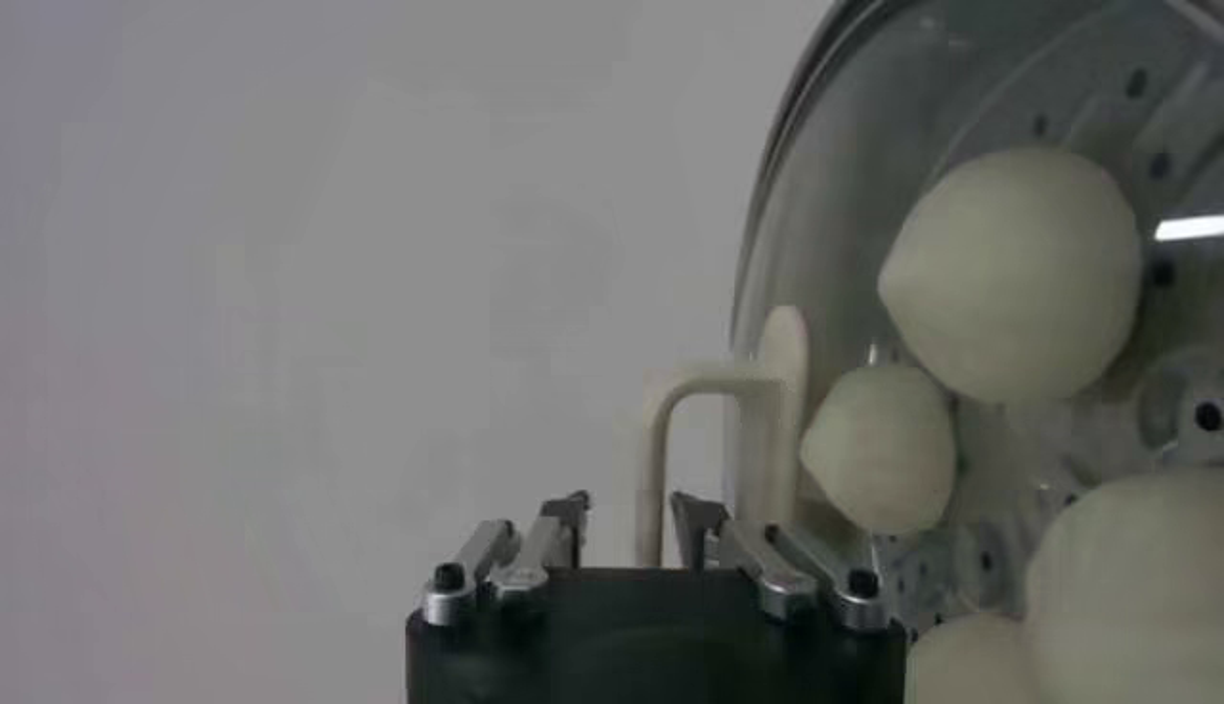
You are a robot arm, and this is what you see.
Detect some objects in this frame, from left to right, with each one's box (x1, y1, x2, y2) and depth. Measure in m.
1. white steamed bun: [799, 365, 956, 534], 0.236 m
2. white steamed bun: [878, 149, 1142, 402], 0.166 m
3. white steamed bun: [1025, 469, 1224, 704], 0.123 m

